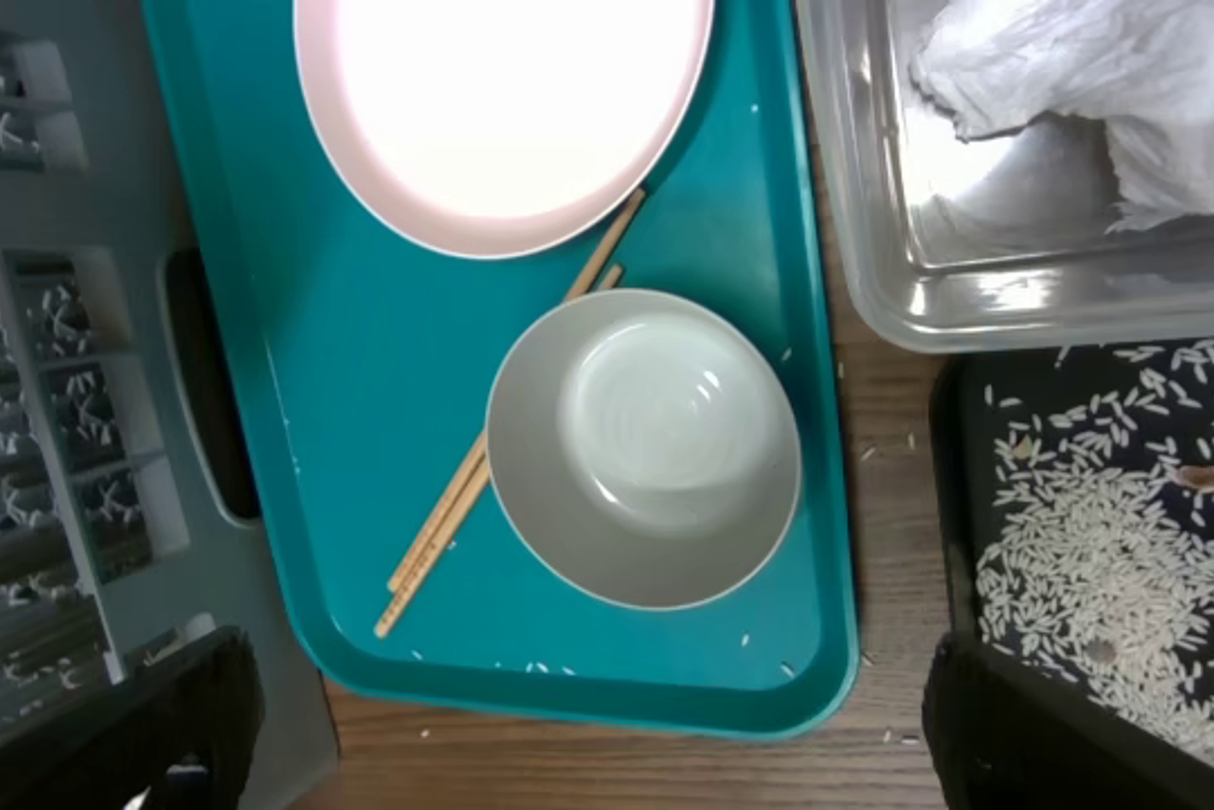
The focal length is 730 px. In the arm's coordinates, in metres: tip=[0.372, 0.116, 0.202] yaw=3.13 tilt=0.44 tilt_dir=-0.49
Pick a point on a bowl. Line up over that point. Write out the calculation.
Bowl: at (644, 442)
Where the gripper would land: (781, 402)
Gap right in the picture ≈ -0.061 m
Gap up in the picture ≈ -0.032 m
Picture right, in the arm's axes = (cos(yaw), sin(yaw)) = (cos(3.13), sin(3.13)) = (-1.000, 0.012)
Picture up, in the arm's axes = (-sin(yaw), cos(yaw)) = (-0.012, -1.000)
Move = gap right × picture right + gap up × picture up = -0.061 × (-1.000, 0.012) + (-0.032) × (-0.012, -1.000) = (0.061, 0.031) m
Target = tip + move = (0.372, 0.116) + (0.061, 0.031) = (0.433, 0.147) m
Distance to move = √(0.061² + 0.031²) = 0.068 m
Lined up already (within 0.02 m)? 0.068 ≥ 0.02, so no
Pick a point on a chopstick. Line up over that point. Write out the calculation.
Chopstick: at (428, 536)
Where the gripper would land: (781, 402)
Gap right in the picture ≈ -0.173 m
Gap up in the picture ≈ -0.094 m
Picture right, in the arm's axes = (cos(yaw), sin(yaw)) = (cos(3.13), sin(3.13)) = (-1.000, 0.012)
Picture up, in the arm's axes = (-sin(yaw), cos(yaw)) = (-0.012, -1.000)
Move = gap right × picture right + gap up × picture up = -0.173 × (-1.000, 0.012) + (-0.094) × (-0.012, -1.000) = (0.174, 0.092) m
Target = tip + move = (0.372, 0.116) + (0.174, 0.092) = (0.546, 0.208) m
Distance to move = √(0.174² + 0.092²) = 0.197 m
Lined up already (within 0.02 m)? 0.197 ≥ 0.02, so no
